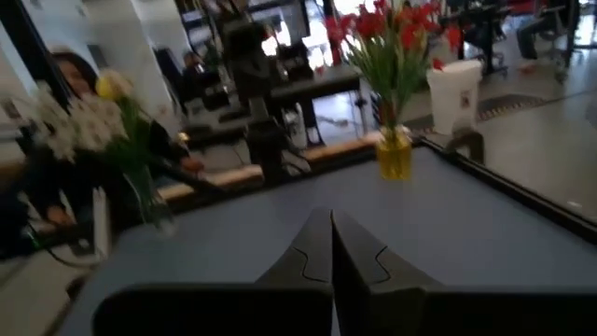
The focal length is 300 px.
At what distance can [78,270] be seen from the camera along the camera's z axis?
570 mm

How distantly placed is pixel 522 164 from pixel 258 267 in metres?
2.328

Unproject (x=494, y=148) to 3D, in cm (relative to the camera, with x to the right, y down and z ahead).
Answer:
(156.0, -16.7, 242.0)

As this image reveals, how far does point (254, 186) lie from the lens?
27.91 inches

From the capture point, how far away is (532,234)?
406 millimetres

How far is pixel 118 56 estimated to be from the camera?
16.230 feet

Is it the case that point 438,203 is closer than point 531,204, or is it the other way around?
point 531,204

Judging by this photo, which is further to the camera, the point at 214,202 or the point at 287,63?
the point at 214,202

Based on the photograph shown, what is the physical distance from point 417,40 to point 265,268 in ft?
1.621

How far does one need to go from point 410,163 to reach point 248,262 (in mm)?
378

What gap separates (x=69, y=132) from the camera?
44.7cm

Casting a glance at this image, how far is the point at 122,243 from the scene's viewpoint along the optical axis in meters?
0.629

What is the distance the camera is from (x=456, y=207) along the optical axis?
496 millimetres

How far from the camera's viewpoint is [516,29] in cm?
422.6

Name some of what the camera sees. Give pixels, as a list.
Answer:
- clear vase (151, 210)

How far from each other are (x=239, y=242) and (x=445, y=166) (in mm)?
440

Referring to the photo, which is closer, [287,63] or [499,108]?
[287,63]

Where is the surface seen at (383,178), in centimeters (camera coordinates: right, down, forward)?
(17.4, 1.9, 63.8)
